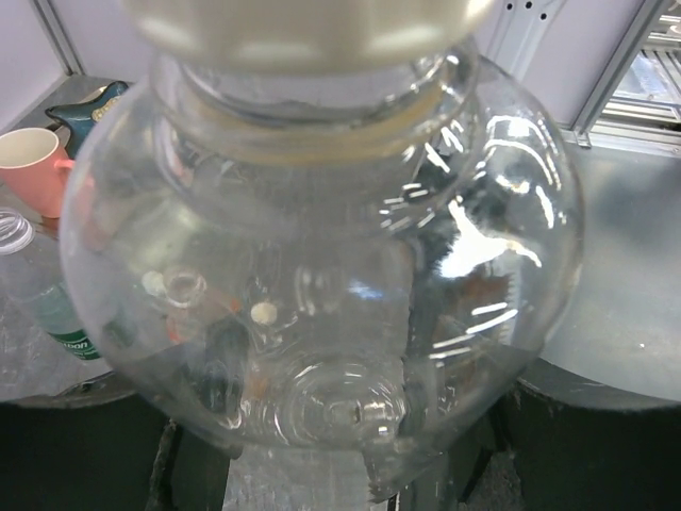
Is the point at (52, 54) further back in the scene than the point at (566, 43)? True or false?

True.

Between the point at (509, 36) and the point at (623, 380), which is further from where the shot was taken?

point at (623, 380)

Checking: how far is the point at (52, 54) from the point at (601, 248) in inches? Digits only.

41.5

